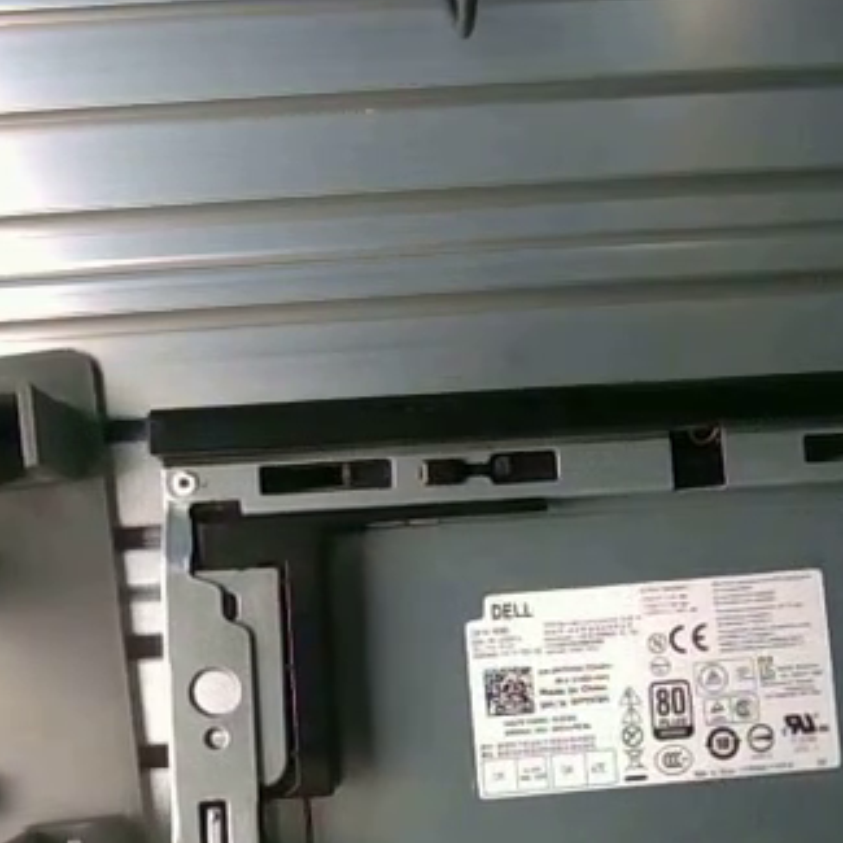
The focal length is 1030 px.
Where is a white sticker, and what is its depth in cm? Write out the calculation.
Pixel: (634, 683)
Edge pixels: (473, 698), (832, 669)
Size in the image = √((832 − 473)² + (698 − 669)²) = 360 px
Actual size ≈ 7.7 cm
Depth = focal length × actual size / size in the image = 1030 × 7.7 / 360 = 22.0 cm
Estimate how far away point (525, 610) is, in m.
0.216
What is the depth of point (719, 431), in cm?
20.9
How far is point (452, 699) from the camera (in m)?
0.215
